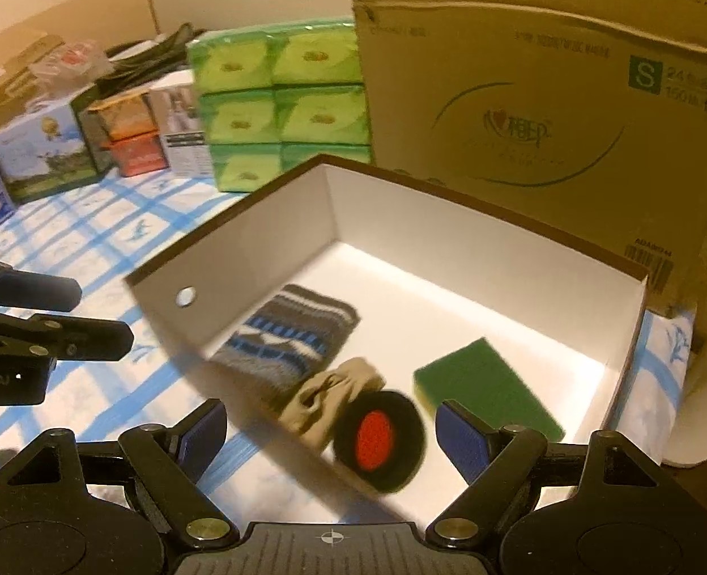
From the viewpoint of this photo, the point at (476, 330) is 388mm away.
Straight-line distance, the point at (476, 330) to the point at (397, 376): 90mm.
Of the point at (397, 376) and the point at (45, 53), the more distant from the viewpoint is the point at (45, 53).
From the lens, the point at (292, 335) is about 370mm away.
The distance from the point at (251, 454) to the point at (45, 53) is 1544mm.
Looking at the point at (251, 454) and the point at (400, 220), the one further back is the point at (400, 220).
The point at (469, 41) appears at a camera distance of 340mm.
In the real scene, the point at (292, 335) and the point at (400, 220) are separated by 155mm, point to point.
